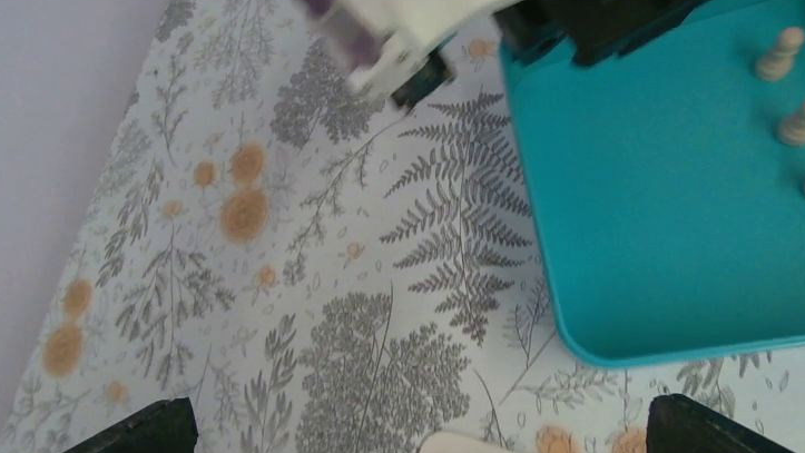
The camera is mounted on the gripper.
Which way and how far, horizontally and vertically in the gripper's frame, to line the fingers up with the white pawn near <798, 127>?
18.8 centimeters right and 2.7 centimeters up
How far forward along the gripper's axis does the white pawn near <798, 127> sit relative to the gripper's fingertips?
approx. 16.9 centimeters
